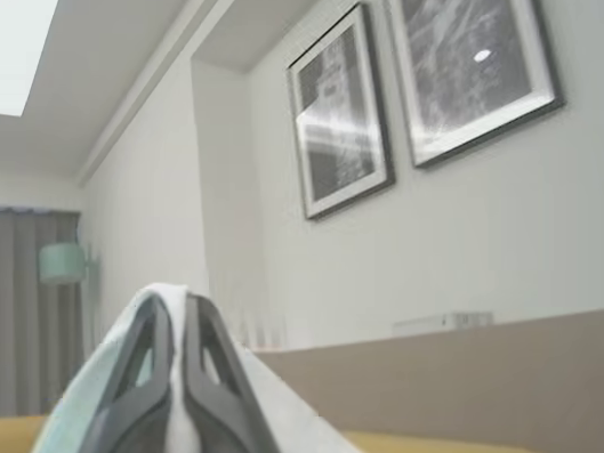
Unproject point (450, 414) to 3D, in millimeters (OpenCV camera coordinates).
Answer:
(292, 380, 1186)

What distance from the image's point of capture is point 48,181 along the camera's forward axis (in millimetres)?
3707

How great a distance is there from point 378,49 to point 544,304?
2.997 ft

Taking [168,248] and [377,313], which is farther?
[168,248]

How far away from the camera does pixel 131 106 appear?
2847 millimetres

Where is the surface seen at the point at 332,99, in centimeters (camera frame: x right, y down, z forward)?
(9.3, -42.4, 197.9)

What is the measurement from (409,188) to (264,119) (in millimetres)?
882

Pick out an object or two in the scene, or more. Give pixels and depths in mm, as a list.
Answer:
- tan panel (584, 404): 989 mm

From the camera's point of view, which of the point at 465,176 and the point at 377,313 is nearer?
the point at 465,176

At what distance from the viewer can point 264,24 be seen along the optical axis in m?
2.205

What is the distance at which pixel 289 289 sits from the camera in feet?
7.040

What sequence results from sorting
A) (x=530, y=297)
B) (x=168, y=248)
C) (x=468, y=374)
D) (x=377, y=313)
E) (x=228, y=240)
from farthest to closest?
(x=168, y=248)
(x=228, y=240)
(x=377, y=313)
(x=530, y=297)
(x=468, y=374)

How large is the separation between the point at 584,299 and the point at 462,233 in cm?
33.9

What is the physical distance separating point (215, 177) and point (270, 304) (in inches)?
21.87

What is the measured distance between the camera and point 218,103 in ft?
7.822

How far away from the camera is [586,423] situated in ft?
3.225

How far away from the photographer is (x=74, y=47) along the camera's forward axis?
248.9 cm

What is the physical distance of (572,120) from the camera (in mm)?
1346
